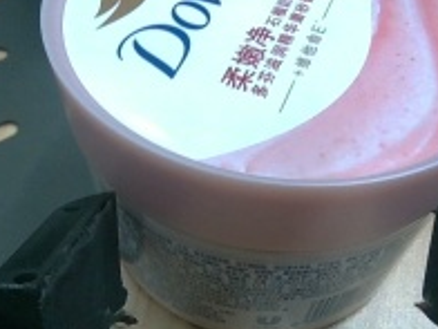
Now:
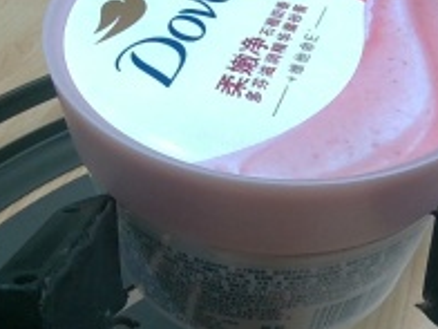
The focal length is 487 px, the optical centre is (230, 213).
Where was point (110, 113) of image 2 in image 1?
moved
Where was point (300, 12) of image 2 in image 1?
moved
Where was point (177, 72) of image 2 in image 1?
moved
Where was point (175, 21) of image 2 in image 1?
moved
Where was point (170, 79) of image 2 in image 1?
moved
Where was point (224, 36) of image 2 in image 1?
moved
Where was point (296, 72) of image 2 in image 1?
moved
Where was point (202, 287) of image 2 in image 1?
on the gripper
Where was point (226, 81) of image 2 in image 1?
moved
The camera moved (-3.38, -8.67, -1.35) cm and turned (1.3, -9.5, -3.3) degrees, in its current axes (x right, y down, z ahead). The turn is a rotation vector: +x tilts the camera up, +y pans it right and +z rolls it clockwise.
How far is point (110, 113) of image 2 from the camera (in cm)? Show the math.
Match in image 1: it moved, so can't triangulate
Depth by eye ≈ 7.7 cm
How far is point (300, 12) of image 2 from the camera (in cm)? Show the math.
Match in image 1: it moved, so can't triangulate
Depth by eye ≈ 8.7 cm
